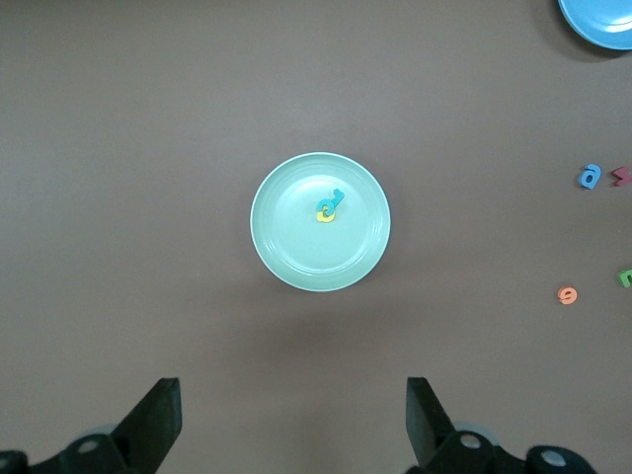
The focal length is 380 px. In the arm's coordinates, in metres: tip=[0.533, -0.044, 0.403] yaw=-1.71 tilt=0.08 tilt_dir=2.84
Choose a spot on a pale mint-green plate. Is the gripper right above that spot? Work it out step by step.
Pale mint-green plate: at (314, 256)
Where the gripper would land: (315, 237)
Offset right in the image ≈ -0.002 m
Offset up in the image ≈ -0.029 m
Image right, in the arm's axes = (cos(yaw), sin(yaw)) = (cos(-1.71), sin(-1.71)) = (-0.139, -0.990)
Image up, in the arm's axes = (-sin(yaw), cos(yaw)) = (0.990, -0.139)
Move = offset right × image right + offset up × image up = -0.002 × (-0.139, -0.990) + (-0.029) × (0.990, -0.139) = (-0.028, 0.006) m
New position = tip + move = (0.533, -0.044) + (-0.028, 0.006) = (0.505, -0.038) m
Distance to move = √((-0.028)² + 0.006²) = 0.029 m
Lined up (within 0.02 m)? 0.029 ≥ 0.02, so no
